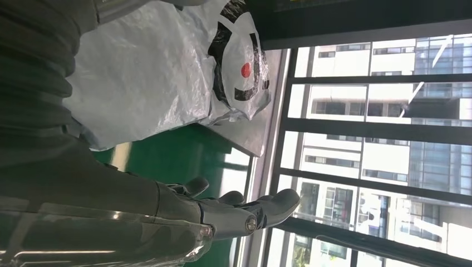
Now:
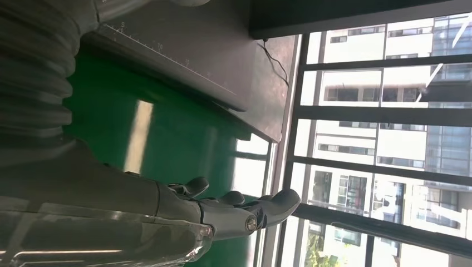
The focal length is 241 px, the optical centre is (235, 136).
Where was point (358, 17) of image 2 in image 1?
[333, 36]
